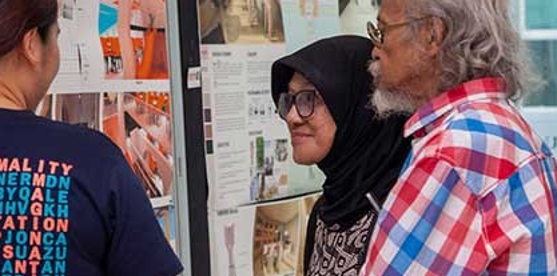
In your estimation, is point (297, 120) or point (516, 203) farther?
point (297, 120)

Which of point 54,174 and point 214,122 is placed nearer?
point 54,174

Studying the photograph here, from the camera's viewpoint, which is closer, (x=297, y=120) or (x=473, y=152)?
(x=473, y=152)

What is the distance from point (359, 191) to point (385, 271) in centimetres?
57

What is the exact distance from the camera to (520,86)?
93.0 inches

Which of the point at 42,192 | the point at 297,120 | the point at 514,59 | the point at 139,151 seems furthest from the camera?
the point at 139,151

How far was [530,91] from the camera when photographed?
2.43 m

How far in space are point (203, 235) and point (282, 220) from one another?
406 mm

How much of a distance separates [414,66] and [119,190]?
0.60 meters

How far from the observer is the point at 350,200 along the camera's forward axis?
2.77 metres

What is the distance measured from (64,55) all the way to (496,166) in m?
1.40

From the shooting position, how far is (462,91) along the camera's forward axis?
2.32 meters

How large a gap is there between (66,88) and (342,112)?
2.33 feet

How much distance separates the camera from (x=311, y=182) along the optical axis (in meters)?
4.39

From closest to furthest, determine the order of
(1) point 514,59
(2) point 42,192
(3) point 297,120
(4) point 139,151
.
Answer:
(2) point 42,192 → (1) point 514,59 → (3) point 297,120 → (4) point 139,151

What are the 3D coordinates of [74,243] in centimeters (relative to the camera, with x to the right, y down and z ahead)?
(-29, 15, 201)

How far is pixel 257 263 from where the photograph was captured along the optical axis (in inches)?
159

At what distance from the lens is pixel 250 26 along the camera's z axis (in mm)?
4016

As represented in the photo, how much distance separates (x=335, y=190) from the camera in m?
2.81

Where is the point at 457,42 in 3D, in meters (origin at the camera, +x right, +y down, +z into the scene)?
(0.29, -0.15, 2.33)

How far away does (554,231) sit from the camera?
2.23 m

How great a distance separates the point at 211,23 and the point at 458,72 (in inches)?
63.3

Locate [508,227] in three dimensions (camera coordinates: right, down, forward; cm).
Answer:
(35, 13, 217)
